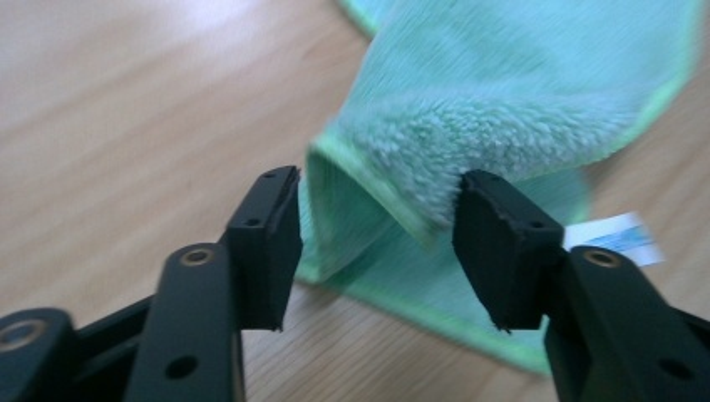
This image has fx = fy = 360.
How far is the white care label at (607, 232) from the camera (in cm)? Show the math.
Real size: about 3.5 cm
Endpoints: (572, 225), (655, 243)
Apparent size = sqrt((655 - 572)^2 + (243 - 225)^2) = 85 px
Depth = focal length * real size / apparent size = 360 * 3.5 / 85 = 14.8 cm
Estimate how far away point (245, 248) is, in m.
0.078
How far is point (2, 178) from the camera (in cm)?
15.9
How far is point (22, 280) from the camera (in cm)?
14.2
